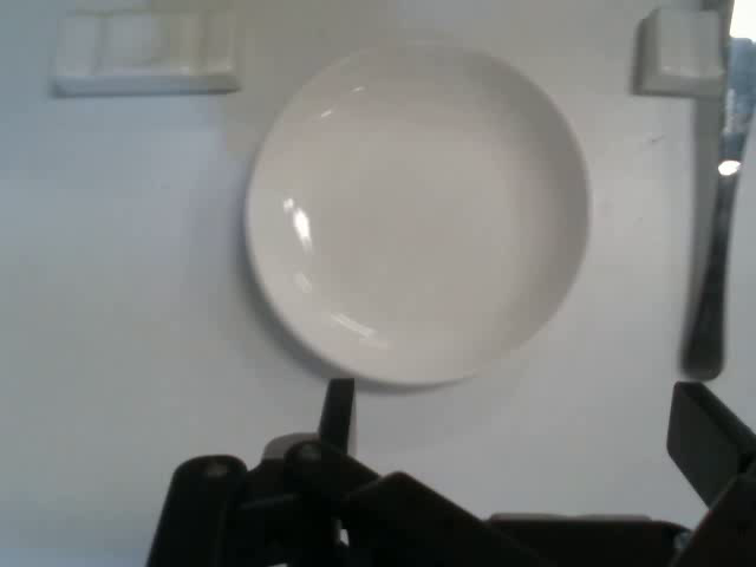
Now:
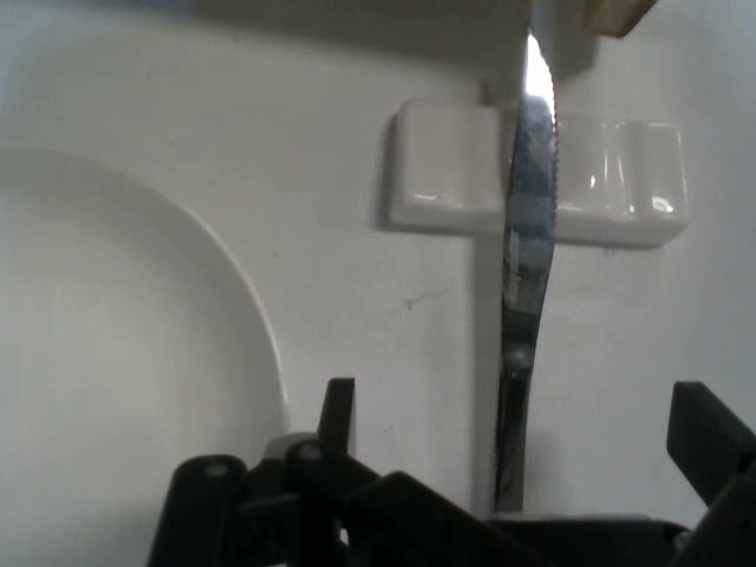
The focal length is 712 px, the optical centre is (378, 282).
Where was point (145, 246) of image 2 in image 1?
[495, 104]
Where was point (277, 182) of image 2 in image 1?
[565, 65]
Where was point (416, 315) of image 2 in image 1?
[659, 148]
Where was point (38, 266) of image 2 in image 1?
[430, 119]
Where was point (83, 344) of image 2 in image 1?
[458, 165]
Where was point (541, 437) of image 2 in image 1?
[742, 224]
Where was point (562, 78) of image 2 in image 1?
out of view
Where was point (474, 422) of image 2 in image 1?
[698, 214]
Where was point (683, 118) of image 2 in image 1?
out of view
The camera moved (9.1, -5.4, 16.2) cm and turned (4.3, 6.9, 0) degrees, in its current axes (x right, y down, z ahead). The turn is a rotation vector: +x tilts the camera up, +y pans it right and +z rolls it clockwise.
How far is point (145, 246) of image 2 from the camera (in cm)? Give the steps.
In image 1: (495, 104)
Lens distortion: small
Without the rotation = (495, 104) rotated by (-4.3, -6.9, 0) degrees = (407, 162)
Disparity in x = 407 - 145 = 262 px
Pixels from centre = 407 - 378 = 29 px
Depth = (focal length * move right - pixels from centre * move ahead) / disparity = (712 * 9.1 - 29 * 16.2) / 262 = (6479.2 - 469.8) / 262 = 6009.4 / 262 = 22.9 cm
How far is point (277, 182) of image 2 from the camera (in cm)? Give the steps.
In image 1: (565, 65)
Lens distortion: small
Without the rotation = (565, 65) rotated by (-4.3, -6.9, 0) degrees = (473, 127)
Disparity in x = 473 - 277 = 196 px
Pixels from centre = 473 - 378 = 95 px
Depth = (focal length * move right - pixels from centre * move ahead) / disparity = (712 * 9.1 - 95 * 16.2) / 196 = (6479.2 - 1539) / 196 = 4940.2 / 196 = 25.2 cm
